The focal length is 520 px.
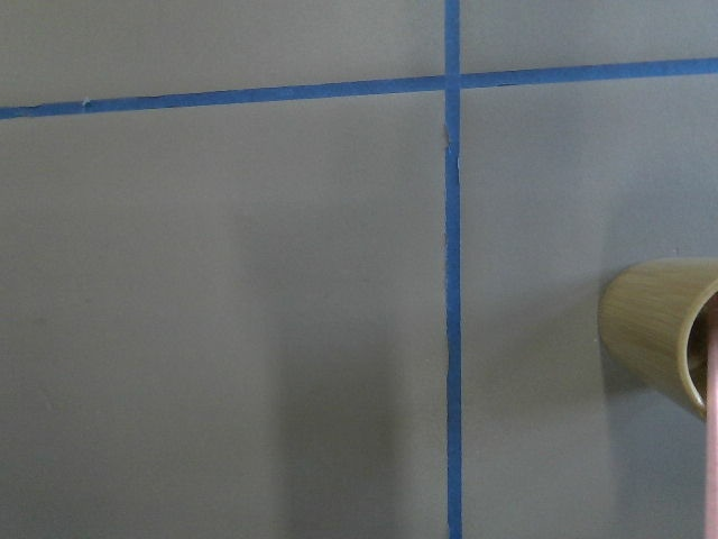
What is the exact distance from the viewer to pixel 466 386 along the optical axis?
0.364m

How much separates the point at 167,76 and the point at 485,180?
0.250m

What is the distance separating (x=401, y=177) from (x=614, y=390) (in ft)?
0.669

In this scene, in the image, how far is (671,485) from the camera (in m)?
0.343

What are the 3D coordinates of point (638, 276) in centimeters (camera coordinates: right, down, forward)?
(16.6, 0.5, 30.9)

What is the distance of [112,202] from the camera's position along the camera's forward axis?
404 mm

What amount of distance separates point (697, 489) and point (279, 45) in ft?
1.375

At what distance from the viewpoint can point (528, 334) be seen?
0.356 metres

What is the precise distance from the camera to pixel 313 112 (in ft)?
1.234

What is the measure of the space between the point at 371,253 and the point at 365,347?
0.224 feet

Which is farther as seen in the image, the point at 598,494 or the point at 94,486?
the point at 94,486

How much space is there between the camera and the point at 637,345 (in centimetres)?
27.2

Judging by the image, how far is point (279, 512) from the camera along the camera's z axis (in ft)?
1.275

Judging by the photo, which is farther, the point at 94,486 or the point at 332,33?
the point at 94,486

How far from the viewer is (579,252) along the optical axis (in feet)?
1.145

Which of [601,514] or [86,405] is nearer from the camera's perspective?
[601,514]

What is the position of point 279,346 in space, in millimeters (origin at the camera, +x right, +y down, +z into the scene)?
(-60, 58, 385)

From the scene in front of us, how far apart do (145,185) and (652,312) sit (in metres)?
0.352

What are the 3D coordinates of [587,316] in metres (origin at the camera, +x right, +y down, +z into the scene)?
(0.153, 0.032, 0.349)

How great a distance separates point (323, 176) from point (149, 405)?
22.3 cm

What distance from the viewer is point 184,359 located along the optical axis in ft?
1.306
